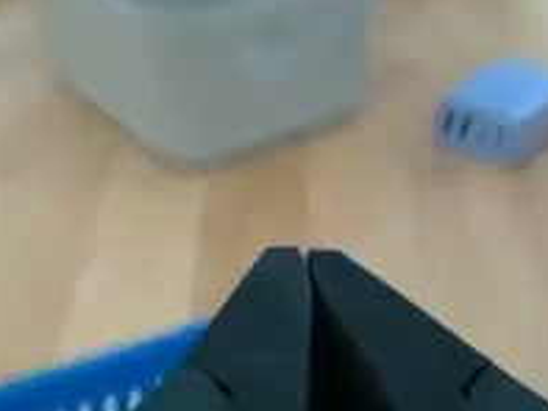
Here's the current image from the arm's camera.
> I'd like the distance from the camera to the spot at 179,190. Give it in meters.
Roughly 0.433 m.
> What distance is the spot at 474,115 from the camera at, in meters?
Roughly 0.438 m.
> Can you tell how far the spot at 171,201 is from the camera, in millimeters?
Roughly 423 mm.
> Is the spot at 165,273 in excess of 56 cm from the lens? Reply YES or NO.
NO.
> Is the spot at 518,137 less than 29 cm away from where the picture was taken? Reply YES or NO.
NO.
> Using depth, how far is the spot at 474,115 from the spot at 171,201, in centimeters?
Roughly 15.1 cm.
